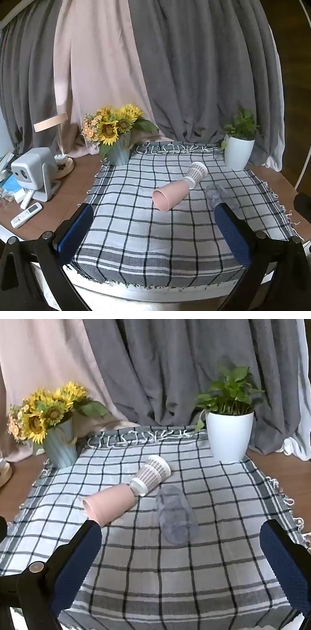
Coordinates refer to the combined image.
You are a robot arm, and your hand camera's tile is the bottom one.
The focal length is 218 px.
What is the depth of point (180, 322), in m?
0.529
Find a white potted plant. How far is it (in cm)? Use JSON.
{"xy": [229, 434], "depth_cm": 57.9}
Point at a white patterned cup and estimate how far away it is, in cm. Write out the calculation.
Pixel: (151, 475)
Endpoints: (141, 467), (156, 486)
Apparent size = √((156 - 141)² + (486 - 467)²) = 24 px
Actual size ≈ 6.1 cm
Depth = focal length × actual size / apparent size = 218 × 6.1 / 24 = 55.4 cm
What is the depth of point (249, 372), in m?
0.587
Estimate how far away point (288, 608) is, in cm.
27.0
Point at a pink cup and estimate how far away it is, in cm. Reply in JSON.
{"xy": [108, 501], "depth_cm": 43.6}
